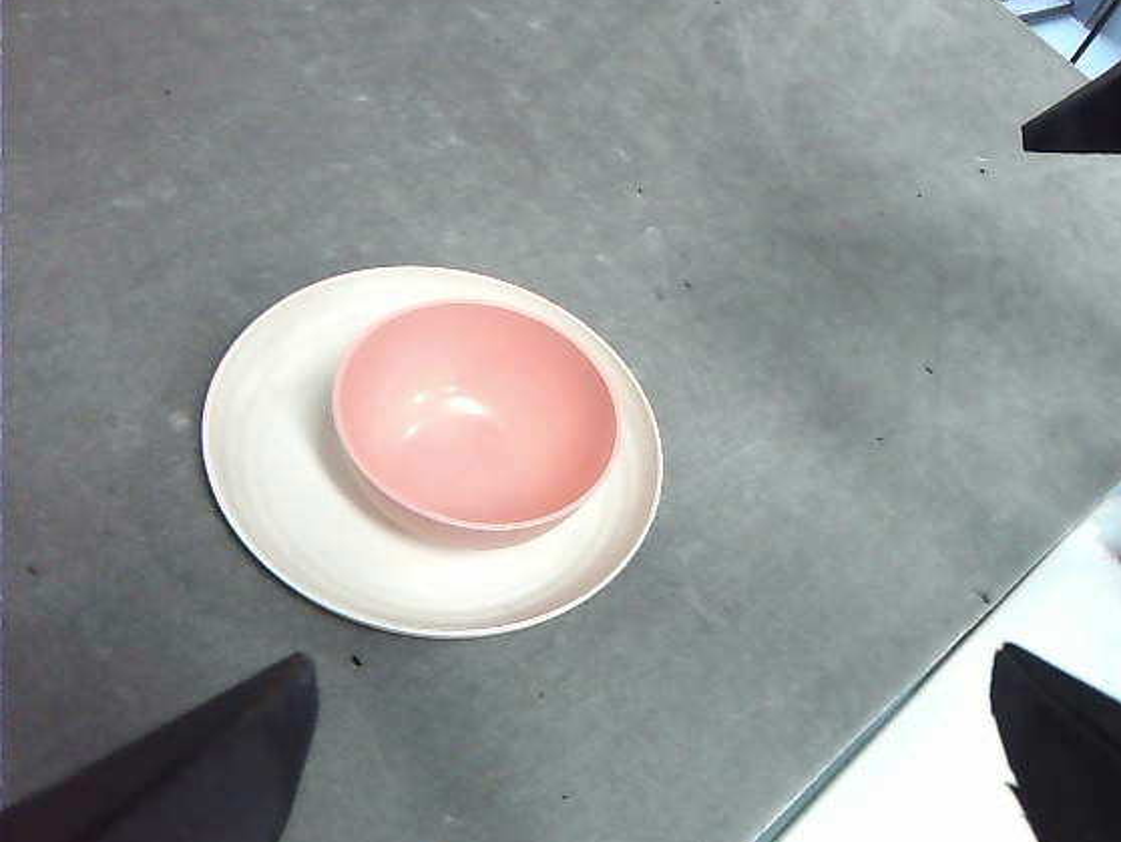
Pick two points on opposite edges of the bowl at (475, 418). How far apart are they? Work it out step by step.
Actual size ≈ 12.5 cm
Opposite edges: (334, 417), (615, 417)
Size in the image = 615 - 334 = 281 px
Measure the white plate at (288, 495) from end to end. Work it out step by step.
Actual size ≈ 20.8 cm
Opposite edges: (203, 452), (659, 452)
Size in the image = 659 - 203 = 456 px
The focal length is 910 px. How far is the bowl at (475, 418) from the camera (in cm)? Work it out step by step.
Depth = focal length * actual size / size in the image = 910 * 12.5 / 281 = 40.5 cm
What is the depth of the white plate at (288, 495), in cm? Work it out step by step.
Depth = focal length * actual size / size in the image = 910 * 20.8 / 456 = 41.5 cm
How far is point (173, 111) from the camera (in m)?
0.507
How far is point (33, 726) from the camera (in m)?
0.319
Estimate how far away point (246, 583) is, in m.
0.372
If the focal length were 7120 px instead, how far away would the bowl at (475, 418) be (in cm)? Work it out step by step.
Depth = focal length * actual size / size in the image = 7120 * 12.5 / 281 = 316.7 cm
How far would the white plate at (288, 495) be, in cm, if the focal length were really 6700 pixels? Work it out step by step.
Depth = focal length * actual size / size in the image = 6700 * 20.8 / 456 = 305.6 cm
